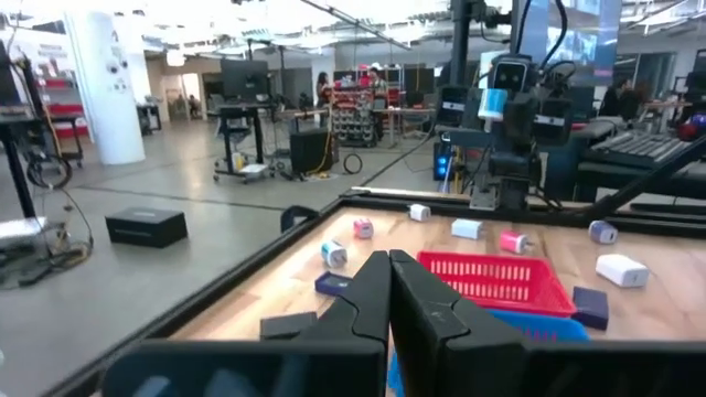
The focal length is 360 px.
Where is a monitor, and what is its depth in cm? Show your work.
Position in the image: (244, 73)
Opposite edges: (223, 81), (268, 81)
Span in the image = 268 - 223 = 45 px
Real span ≈ 46.2 cm
Depth = focal length × real span / span in the image = 360 × 46.2 / 45 = 369.6 cm
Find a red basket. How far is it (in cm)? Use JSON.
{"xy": [509, 282], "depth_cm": 43.7}
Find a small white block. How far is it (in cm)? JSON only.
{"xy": [623, 270], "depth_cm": 46.5}
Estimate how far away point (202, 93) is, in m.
5.211
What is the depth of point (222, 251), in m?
2.524
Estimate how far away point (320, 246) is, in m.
0.622
